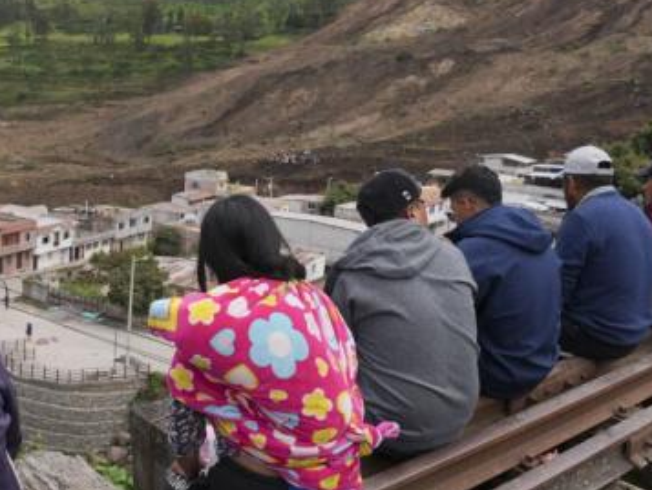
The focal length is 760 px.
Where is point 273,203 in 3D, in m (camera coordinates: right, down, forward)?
(-2.76, -1.98, 36.67)

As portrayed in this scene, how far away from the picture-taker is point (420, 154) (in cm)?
4363

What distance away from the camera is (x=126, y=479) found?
430 centimetres

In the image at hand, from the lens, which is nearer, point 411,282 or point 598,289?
point 411,282

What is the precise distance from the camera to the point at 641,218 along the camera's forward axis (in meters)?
4.15

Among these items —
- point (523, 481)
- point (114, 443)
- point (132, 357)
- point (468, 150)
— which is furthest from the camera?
point (468, 150)

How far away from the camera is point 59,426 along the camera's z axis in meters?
20.6

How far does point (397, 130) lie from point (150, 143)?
1777 centimetres

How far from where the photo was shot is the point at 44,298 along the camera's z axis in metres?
30.3

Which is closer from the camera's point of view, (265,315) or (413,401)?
(265,315)

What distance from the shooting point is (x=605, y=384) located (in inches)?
149

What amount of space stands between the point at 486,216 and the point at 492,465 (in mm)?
1100

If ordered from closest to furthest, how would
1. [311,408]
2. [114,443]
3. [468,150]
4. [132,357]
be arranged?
1. [311,408]
2. [114,443]
3. [132,357]
4. [468,150]

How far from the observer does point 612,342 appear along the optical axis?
4.16m

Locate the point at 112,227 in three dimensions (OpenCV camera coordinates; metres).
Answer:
(-10.84, -0.86, 36.91)

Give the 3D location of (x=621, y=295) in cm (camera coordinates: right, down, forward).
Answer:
(143, 25, 411)

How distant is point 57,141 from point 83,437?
136 feet

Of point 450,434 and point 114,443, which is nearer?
point 450,434

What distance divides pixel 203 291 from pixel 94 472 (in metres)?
1.10

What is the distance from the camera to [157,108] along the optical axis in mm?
58195

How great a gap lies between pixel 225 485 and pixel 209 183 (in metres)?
40.0

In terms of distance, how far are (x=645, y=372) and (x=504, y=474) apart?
3.92ft

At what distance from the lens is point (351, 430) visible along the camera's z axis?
7.72 ft
